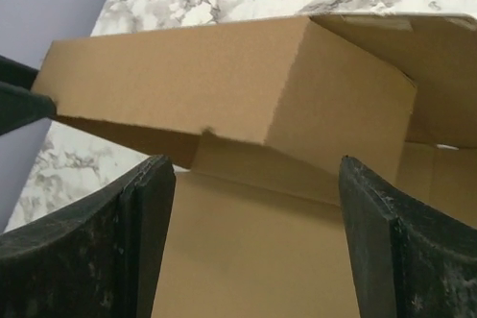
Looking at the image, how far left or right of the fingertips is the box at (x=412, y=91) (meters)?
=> 0.072 m right.
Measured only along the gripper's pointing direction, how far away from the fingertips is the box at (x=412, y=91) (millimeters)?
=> 50 mm.
